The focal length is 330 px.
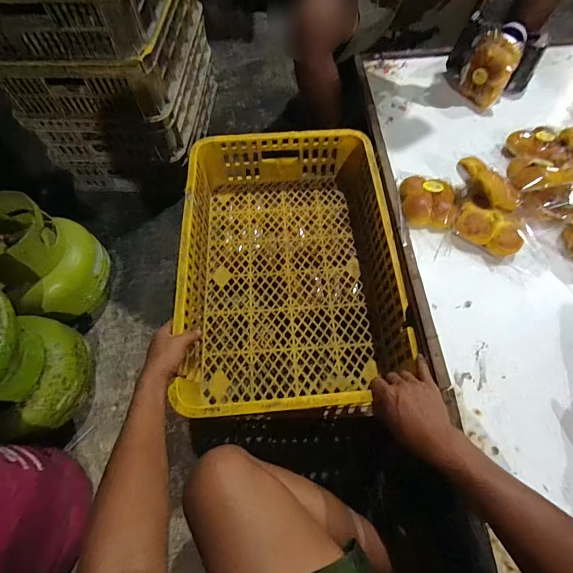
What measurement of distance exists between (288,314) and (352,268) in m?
0.188

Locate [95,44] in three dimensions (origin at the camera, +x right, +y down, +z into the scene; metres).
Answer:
(-0.403, -0.512, 0.699)

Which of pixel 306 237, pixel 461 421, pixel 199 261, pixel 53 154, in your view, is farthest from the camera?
pixel 53 154

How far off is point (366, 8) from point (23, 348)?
1144mm

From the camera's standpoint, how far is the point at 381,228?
684mm

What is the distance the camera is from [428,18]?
0.933m

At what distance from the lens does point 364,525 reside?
521 mm

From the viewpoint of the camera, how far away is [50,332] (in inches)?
27.05

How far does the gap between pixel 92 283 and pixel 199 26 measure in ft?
2.988

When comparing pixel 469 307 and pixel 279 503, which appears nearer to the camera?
pixel 279 503

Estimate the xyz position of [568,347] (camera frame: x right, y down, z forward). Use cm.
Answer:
(46.6, 10.0, 54.5)

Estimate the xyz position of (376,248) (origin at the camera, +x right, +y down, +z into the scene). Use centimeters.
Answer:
(19.4, -8.2, 70.9)

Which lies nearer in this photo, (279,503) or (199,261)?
(279,503)

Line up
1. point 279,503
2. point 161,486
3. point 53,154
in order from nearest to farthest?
point 161,486 < point 279,503 < point 53,154

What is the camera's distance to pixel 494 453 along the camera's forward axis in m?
0.470

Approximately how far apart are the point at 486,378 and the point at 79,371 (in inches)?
30.96

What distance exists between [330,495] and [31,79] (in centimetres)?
106.8

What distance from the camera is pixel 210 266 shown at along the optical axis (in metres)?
0.777

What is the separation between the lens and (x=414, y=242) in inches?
25.08

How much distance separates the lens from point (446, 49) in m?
0.915

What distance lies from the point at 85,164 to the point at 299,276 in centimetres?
76.6

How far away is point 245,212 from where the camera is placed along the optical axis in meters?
0.849

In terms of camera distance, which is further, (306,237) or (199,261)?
(306,237)
